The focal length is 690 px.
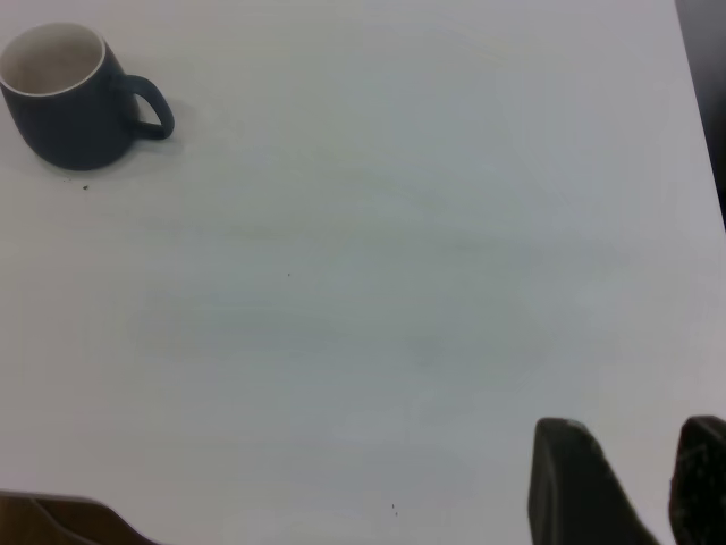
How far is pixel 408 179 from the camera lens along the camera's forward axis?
0.574m

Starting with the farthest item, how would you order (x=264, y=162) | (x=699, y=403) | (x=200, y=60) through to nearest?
(x=200, y=60) > (x=264, y=162) > (x=699, y=403)

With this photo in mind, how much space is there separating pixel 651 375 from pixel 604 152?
0.200m

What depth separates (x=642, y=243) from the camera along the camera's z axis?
0.543 m

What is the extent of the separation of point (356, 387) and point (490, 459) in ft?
0.335

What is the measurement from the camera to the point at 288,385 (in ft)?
1.597

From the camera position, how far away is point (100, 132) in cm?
54.1

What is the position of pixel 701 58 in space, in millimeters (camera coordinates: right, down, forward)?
(478, -305, 966)

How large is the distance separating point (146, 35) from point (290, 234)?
0.868ft

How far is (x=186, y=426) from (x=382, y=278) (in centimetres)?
17.8

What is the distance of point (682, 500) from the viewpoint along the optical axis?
0.124 meters

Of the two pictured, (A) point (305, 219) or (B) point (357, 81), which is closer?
(A) point (305, 219)

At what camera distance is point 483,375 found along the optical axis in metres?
0.490

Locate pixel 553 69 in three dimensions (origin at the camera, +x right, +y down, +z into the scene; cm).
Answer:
(17.9, -19.0, 63.3)

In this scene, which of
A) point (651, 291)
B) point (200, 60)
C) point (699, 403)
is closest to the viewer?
point (699, 403)

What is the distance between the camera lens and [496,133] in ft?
1.961

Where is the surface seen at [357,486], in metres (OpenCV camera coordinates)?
(0.001, 0.136, 0.453)

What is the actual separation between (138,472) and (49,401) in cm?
8.5

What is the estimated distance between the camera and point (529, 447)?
1.525ft

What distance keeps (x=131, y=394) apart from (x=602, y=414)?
326mm

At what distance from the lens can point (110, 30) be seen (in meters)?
0.659

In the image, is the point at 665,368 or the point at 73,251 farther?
the point at 73,251

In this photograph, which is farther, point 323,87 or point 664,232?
point 323,87
